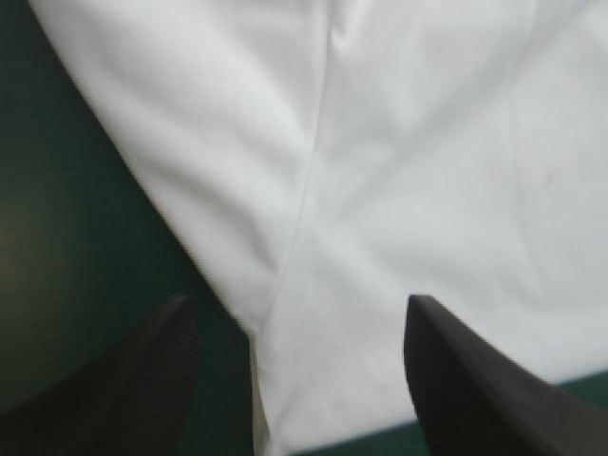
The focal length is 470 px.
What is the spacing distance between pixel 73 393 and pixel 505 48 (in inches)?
7.96

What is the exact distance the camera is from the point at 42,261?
0.182 m

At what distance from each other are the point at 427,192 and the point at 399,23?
0.072 metres

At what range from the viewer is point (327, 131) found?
194 millimetres

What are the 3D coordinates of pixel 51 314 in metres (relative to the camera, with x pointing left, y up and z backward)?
(0.096, -0.043, -0.184)

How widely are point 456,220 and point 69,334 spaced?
166mm

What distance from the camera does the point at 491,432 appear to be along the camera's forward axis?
2.83 inches

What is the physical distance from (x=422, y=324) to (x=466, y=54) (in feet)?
0.451

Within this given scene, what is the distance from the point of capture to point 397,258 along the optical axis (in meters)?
0.203

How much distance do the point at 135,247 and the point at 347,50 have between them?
116mm

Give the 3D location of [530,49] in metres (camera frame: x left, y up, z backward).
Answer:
(-0.100, 0.067, -0.206)

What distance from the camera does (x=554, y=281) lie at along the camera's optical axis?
0.712ft

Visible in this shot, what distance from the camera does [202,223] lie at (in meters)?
0.187

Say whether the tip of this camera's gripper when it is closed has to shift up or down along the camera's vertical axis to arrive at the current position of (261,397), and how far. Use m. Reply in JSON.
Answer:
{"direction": "down", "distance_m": 0.050}

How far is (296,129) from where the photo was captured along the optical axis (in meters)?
0.191

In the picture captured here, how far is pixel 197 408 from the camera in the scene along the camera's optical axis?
19.6 centimetres

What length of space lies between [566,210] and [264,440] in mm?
168

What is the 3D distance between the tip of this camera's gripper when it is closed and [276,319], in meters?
0.080

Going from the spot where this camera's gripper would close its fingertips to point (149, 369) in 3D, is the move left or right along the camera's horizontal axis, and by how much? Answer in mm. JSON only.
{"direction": "left", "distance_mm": 29}

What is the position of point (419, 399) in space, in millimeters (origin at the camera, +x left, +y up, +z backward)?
(-27, -45, -109)

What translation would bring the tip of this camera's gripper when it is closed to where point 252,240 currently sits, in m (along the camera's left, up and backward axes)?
(0.021, 0.017, -0.071)

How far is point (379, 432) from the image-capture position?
209mm
